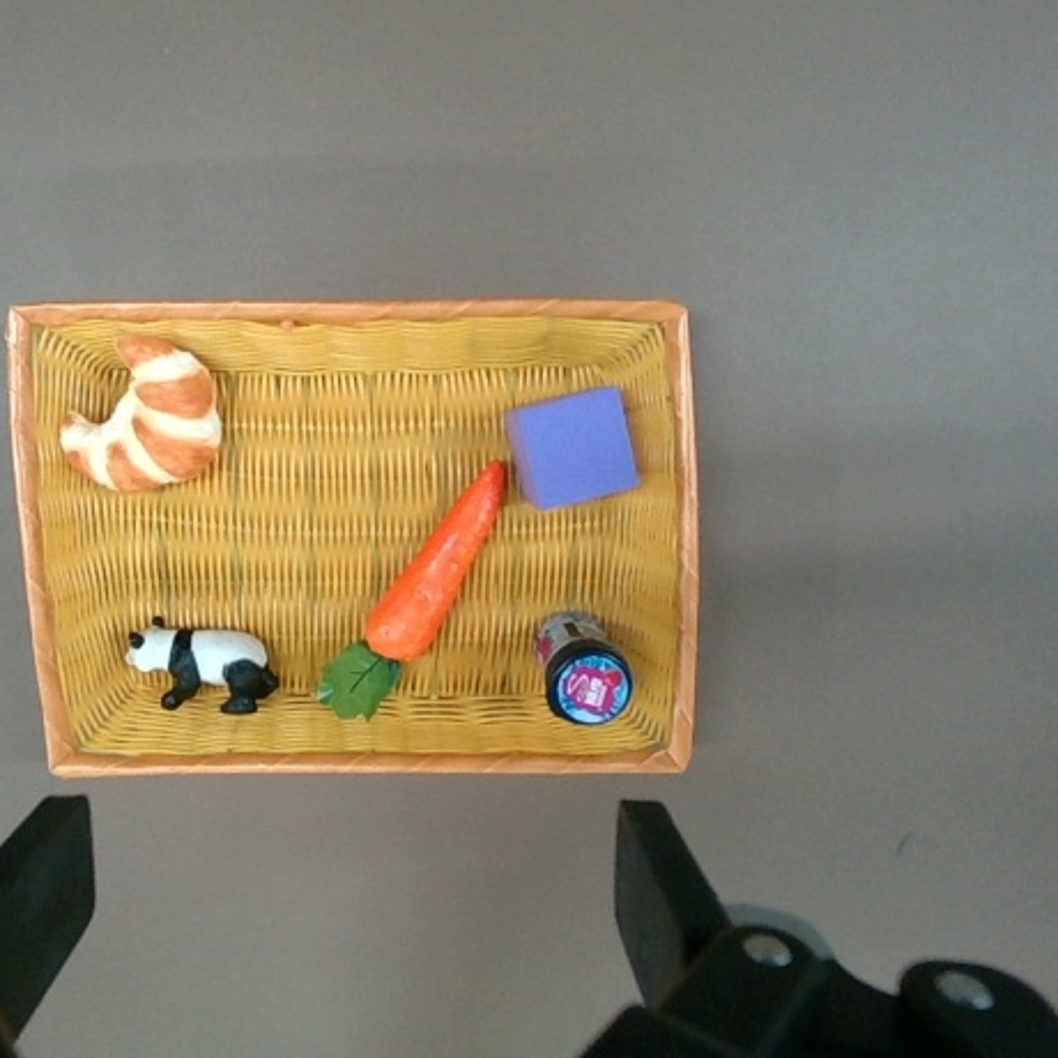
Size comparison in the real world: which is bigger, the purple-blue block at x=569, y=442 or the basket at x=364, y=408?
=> the basket
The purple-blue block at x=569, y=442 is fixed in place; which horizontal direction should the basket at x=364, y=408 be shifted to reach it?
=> right
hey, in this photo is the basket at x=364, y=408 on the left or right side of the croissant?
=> right
